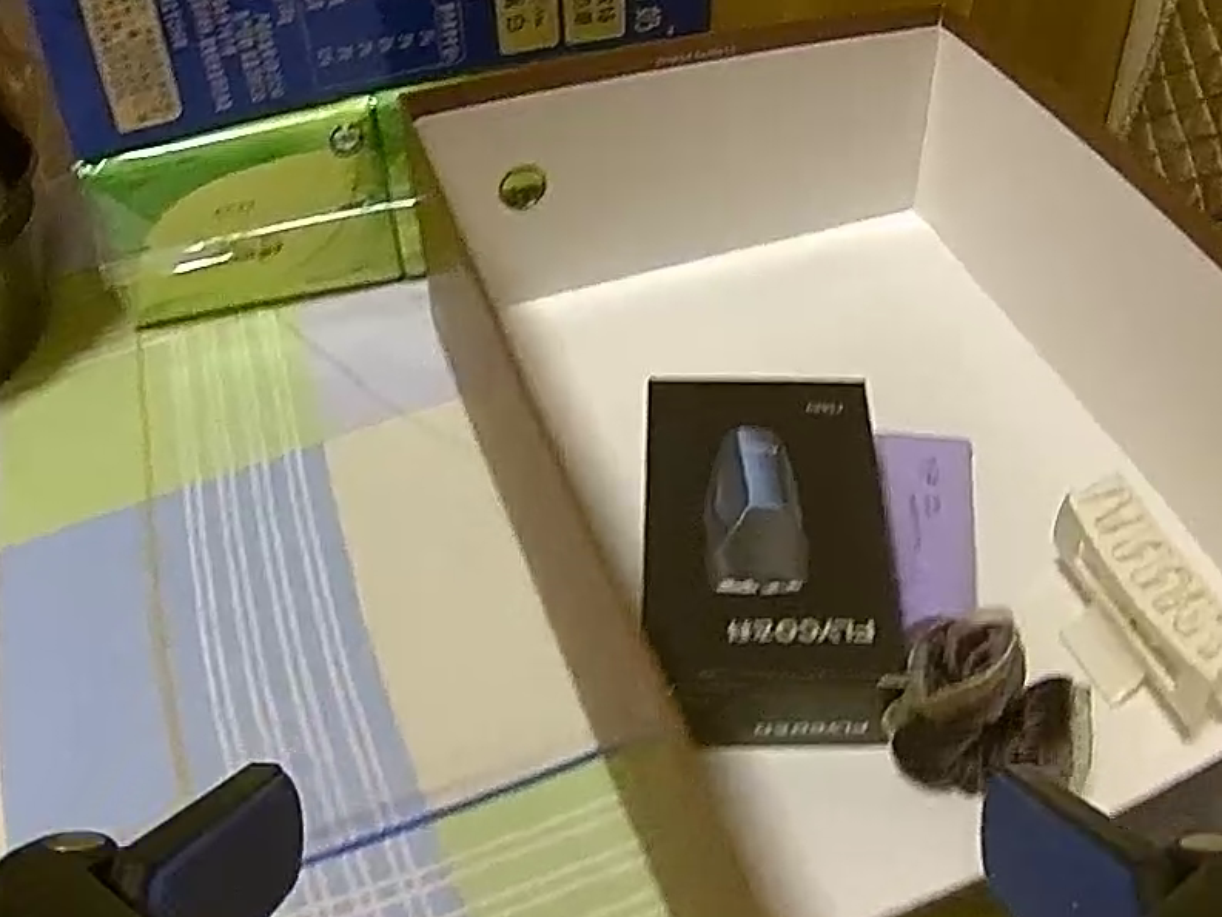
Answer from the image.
Input: Determine the physical width of the black FLYCO carton at [763, 538].
Output: 7.7 cm.
Input: Give me the range from the camera to the black FLYCO carton at [763, 538].
Output: 35.9 cm.
Input: What's the distance from my viewpoint to the dark scrunchie?
Output: 31.7 cm.
